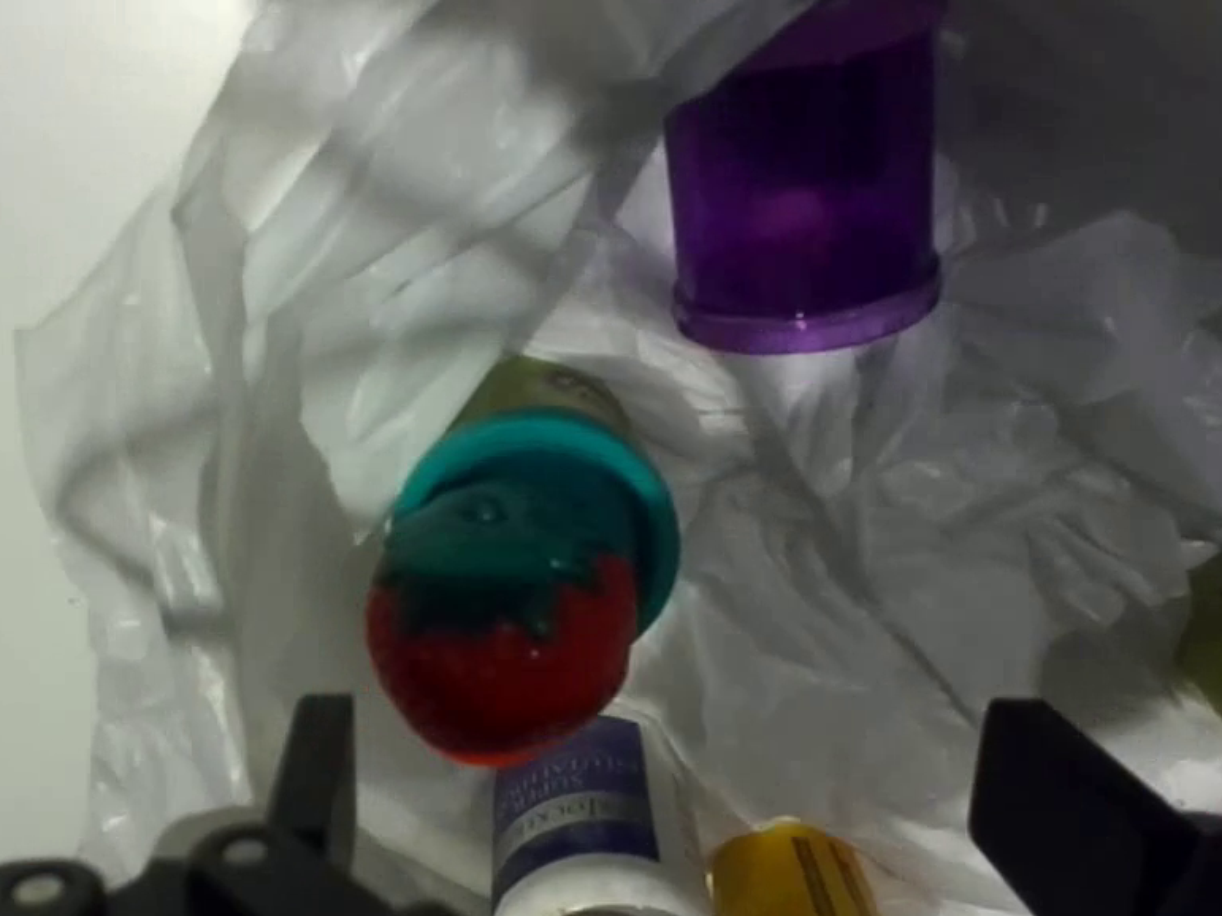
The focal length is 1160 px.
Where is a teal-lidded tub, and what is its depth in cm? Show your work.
Position in the image: (650, 509)
Edges: (395, 500), (641, 633)
Span in pixels = sqrt((641 - 395)^2 + (633 - 500)^2) = 280 px
Physical span: about 4.7 cm
Depth = focal length * physical span / span in pixels = 1160 * 4.7 / 280 = 19.5 cm
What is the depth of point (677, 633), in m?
0.258
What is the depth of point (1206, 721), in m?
0.260
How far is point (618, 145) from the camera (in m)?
0.161
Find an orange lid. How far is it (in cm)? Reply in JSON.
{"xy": [802, 897], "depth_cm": 26.4}
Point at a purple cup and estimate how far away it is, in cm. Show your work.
Position in the image: (802, 205)
Edges: (669, 178), (932, 178)
Span in pixels = 932 - 669 = 263 px
Physical span: about 4.2 cm
Depth = focal length * physical span / span in pixels = 1160 * 4.2 / 263 = 18.5 cm
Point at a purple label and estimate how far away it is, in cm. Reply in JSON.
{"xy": [587, 826], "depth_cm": 23.7}
